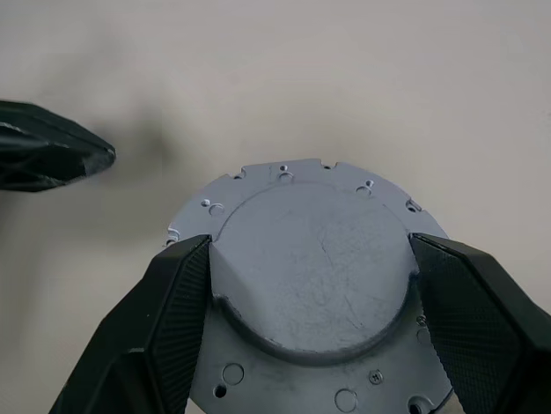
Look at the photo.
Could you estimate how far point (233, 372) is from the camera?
I'd say 0.082 metres.
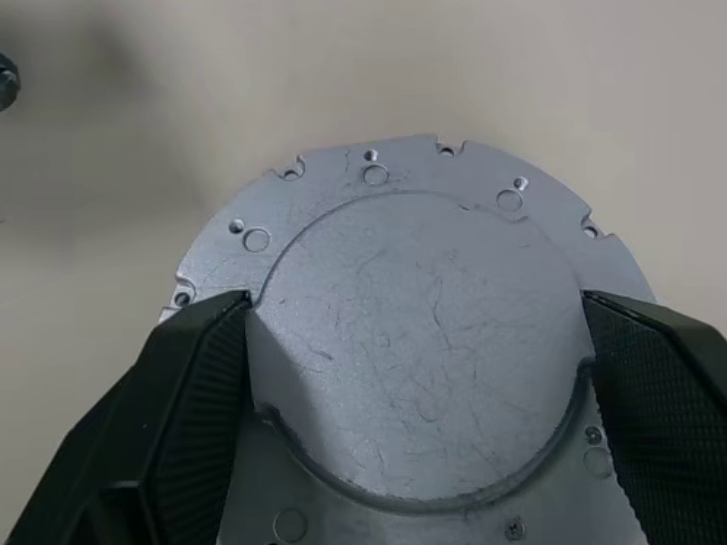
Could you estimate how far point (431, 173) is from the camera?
I'd say 0.106 metres.
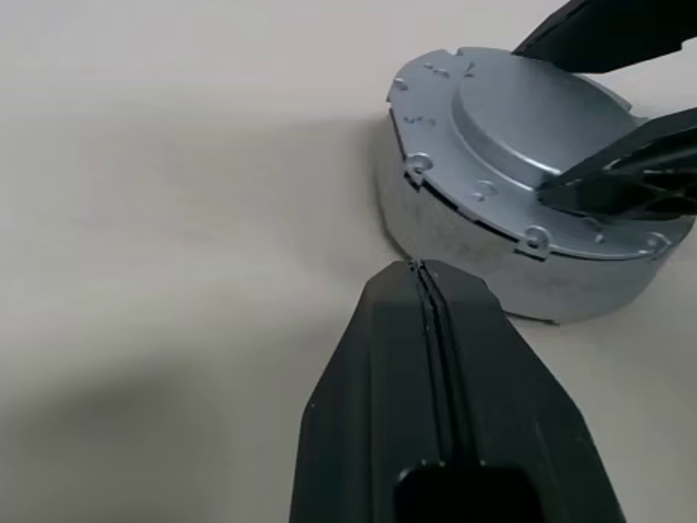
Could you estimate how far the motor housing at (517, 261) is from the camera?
I'd say 0.141 metres.
